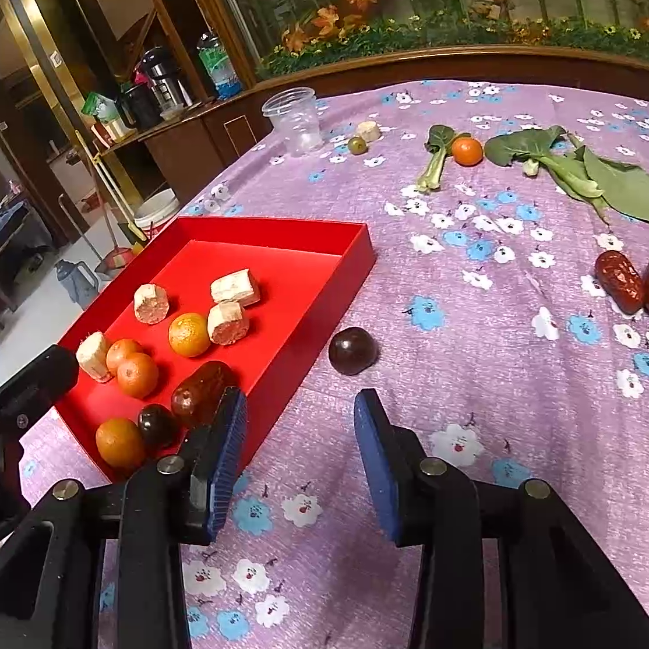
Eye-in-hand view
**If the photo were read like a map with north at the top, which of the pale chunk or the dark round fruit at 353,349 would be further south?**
the dark round fruit

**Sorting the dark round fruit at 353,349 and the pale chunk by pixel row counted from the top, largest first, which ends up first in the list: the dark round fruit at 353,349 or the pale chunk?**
the dark round fruit

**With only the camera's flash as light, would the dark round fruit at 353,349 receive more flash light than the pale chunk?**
yes

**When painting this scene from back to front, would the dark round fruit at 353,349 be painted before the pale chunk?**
no

